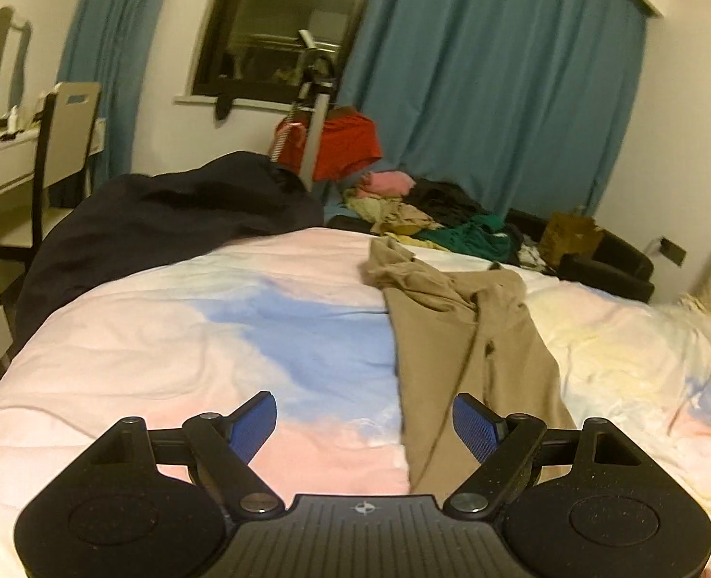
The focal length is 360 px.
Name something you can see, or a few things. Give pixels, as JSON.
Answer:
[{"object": "bed", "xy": [122, 342]}]

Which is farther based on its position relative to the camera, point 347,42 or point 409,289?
point 347,42

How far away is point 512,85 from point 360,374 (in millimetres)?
1570

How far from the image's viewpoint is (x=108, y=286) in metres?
0.367

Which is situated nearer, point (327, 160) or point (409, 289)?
point (409, 289)

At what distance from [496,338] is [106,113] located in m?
1.961

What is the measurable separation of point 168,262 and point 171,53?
5.193 feet

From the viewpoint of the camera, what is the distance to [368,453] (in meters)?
0.294

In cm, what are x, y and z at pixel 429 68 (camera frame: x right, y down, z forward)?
(29.2, -90.4, 124.0)

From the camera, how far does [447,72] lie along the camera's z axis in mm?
1277

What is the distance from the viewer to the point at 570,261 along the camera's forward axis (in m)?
1.184

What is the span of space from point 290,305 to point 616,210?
197.8 cm

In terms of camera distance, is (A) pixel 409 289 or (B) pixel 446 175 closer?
(A) pixel 409 289

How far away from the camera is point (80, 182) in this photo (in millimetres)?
1136

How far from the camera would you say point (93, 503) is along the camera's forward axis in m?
0.045

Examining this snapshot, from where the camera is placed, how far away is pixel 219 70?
56.48 inches

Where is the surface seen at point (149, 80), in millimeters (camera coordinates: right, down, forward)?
(-1044, -1064, 1358)

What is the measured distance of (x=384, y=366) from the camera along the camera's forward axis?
1.317 ft
